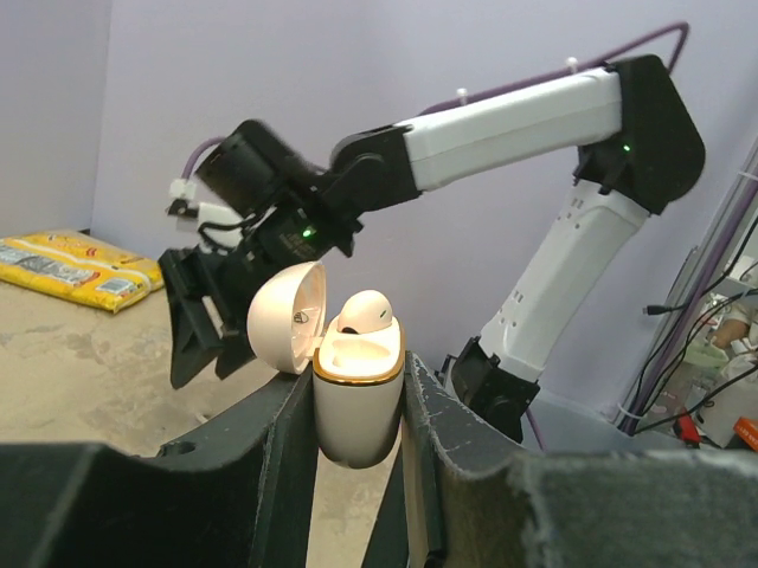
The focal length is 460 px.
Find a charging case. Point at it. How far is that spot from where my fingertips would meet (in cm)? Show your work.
Where the fingertips would meet: at (361, 364), depth ≈ 14.8 cm
Charging case: at (357, 366), depth ≈ 11.2 cm
Forward = object depth - fingertip depth = 11.2 - 14.8 = -3.6 cm
Right of the fingertips ≈ 0.1 cm
Down from the fingertips ≈ -0.5 cm
Total distance = √(forward² + right² + down²) = √((-3.6)² + 0.1² + (-0.5)²) = 3.6 cm
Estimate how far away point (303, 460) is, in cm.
10.2
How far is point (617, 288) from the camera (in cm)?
71.7
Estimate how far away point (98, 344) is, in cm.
54.6
